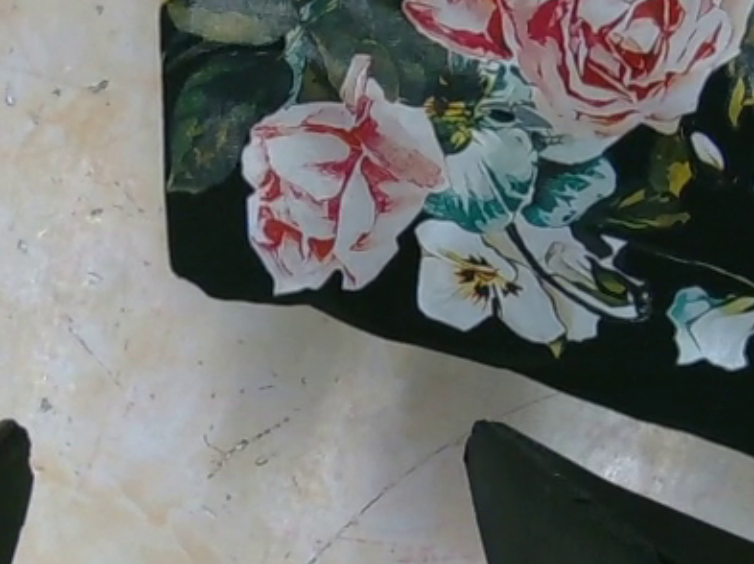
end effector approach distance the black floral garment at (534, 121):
0.072 m
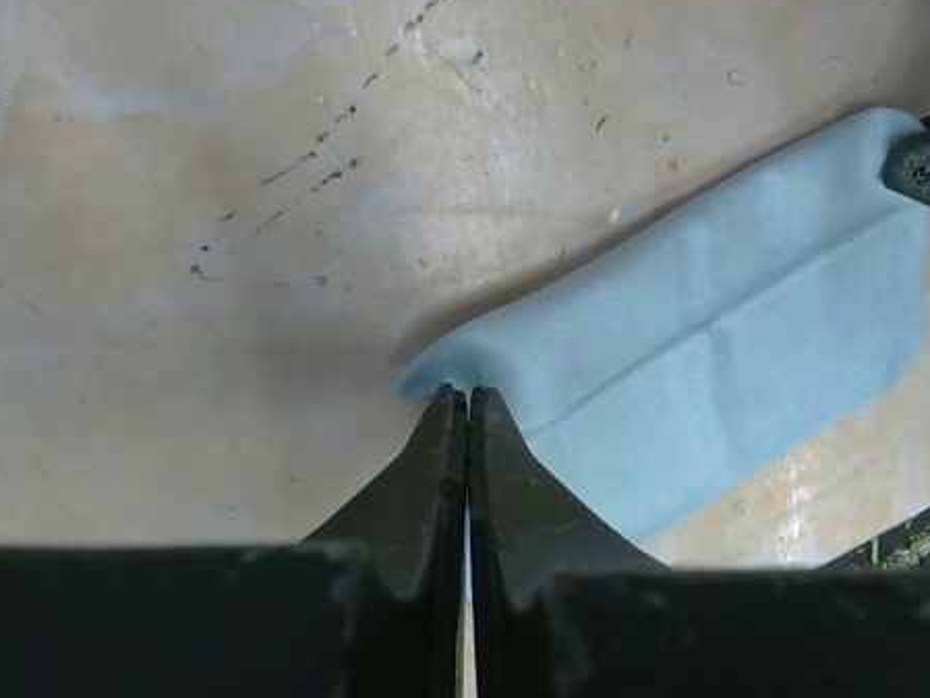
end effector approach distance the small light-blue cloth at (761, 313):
0.034 m
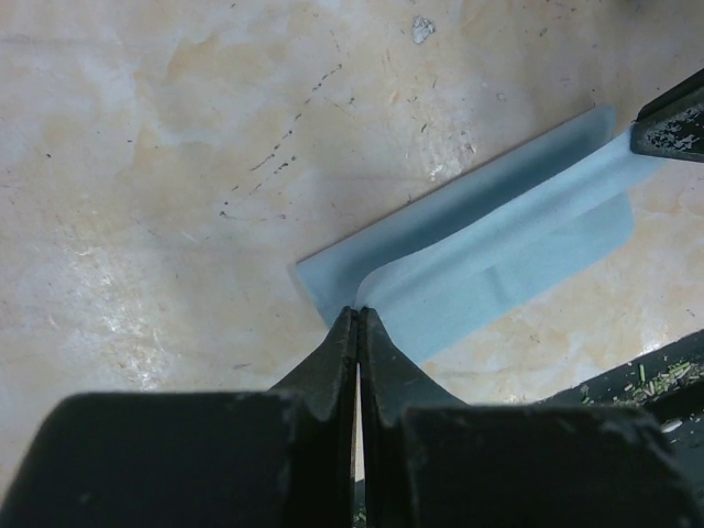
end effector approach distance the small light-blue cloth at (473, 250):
0.031 m
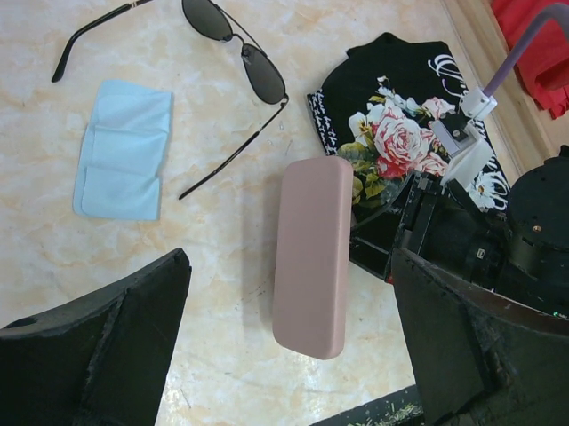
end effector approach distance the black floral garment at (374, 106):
0.267 m
